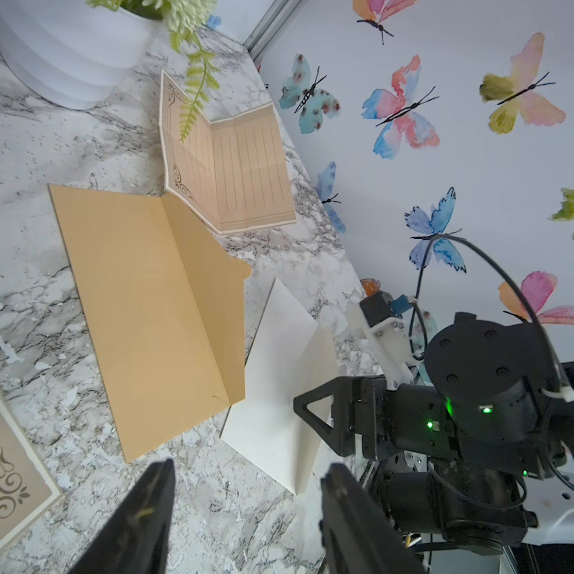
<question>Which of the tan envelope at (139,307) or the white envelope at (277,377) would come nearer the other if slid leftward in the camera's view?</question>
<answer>the white envelope</answer>
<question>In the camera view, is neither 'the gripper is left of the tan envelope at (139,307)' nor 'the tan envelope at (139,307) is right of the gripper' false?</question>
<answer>no</answer>
